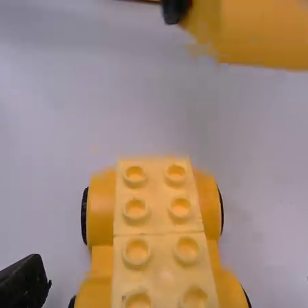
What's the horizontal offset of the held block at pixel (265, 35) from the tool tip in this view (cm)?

Right: 2.3cm.

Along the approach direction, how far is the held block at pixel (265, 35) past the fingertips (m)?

0.011m.

